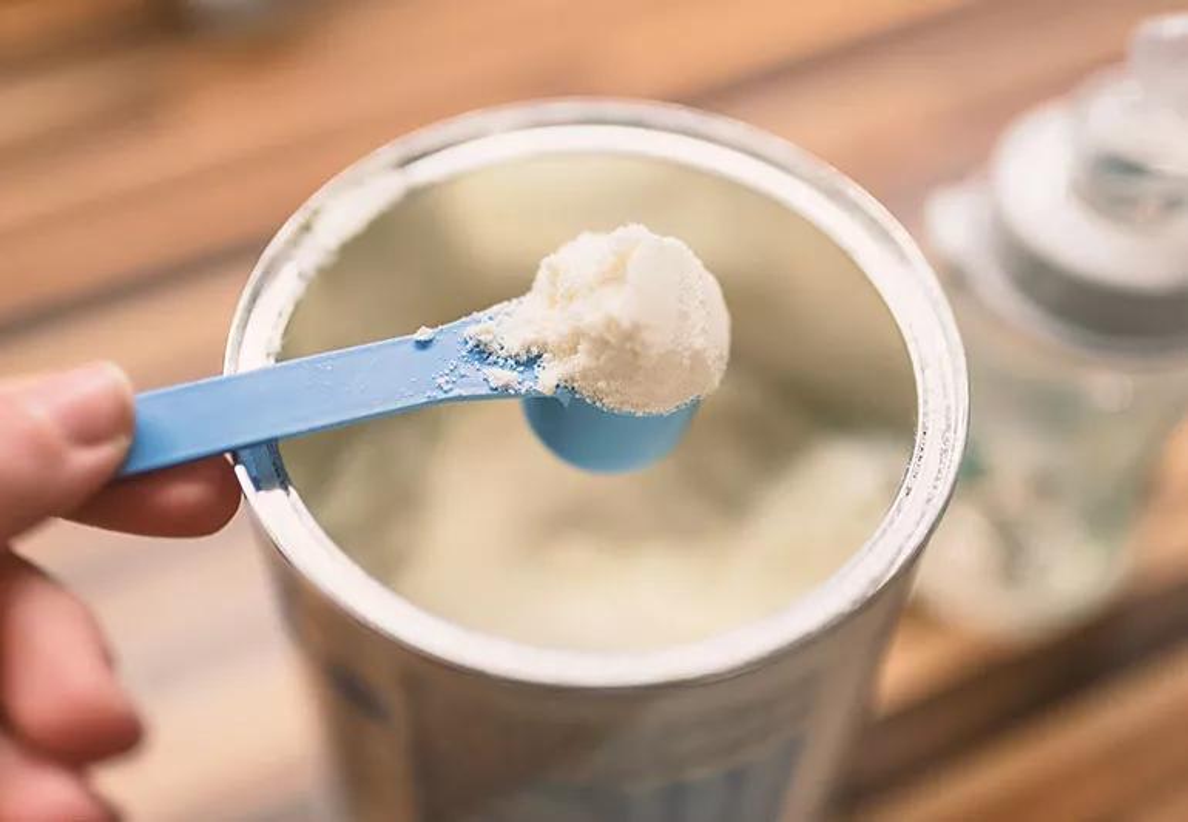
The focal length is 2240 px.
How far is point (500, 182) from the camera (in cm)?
40.7
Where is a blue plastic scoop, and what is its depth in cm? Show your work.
Pixel: (384, 394)
Edge pixels: (139, 403), (695, 403)
Apparent span = 695 - 139 = 556 px
Real span ≈ 8.9 cm
Depth = focal length × real span / apparent span = 2240 × 8.9 / 556 = 35.9 cm
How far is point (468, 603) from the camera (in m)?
0.439
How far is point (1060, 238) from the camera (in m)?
0.466
